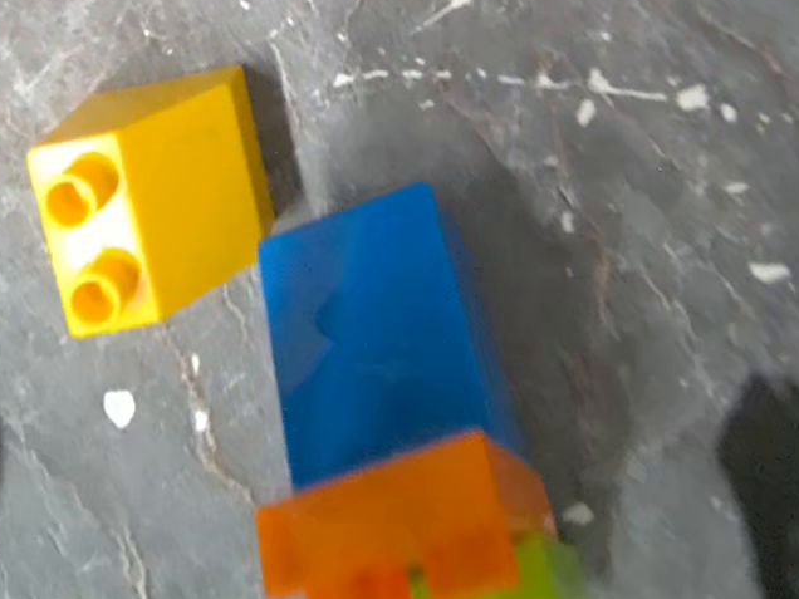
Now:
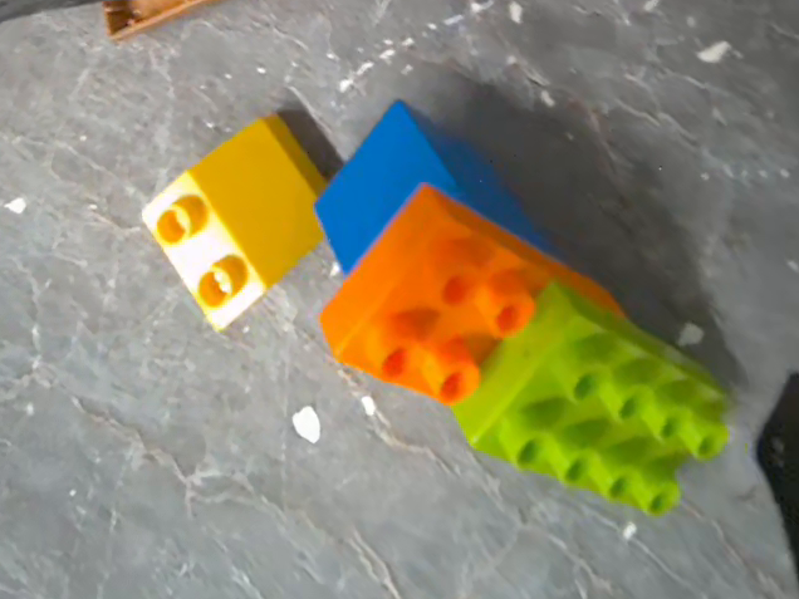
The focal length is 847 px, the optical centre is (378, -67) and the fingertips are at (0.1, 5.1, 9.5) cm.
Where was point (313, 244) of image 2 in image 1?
[232, 275]
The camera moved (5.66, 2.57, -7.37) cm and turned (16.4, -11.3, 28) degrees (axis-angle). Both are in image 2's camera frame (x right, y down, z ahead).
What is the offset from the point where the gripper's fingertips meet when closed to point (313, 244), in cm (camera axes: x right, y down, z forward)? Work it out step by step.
In image 1: (232, 275)
Lens distortion: small
With the camera's turn undone = (232, 275) rotated by (-16.4, 11.3, -28) degrees = (661, 591)
Disparity in x = 661 − 313 = 348 px
Pixels from centre = 661 − 378 = 283 px
Depth = (focal length × move right − pixels from centre × move ahead) ÷ disparity = (847 × 5.66 − 283 × (-7.37)) ÷ 348 = (4794.02 − (-2085.71)) ÷ 348 = 6879.73 ÷ 348 = 19.8 cm
Right of the camera ≈ -1.5 cm
Down from the camera ≈ 6.8 cm
From the fingertips = (right, down, depth) − fingertips = (-1.5, 6.8, 19.8) − (0.1, 5.1, 9.5) = (-1.6, 1.7, 10.3) cm
Between the fingers? no
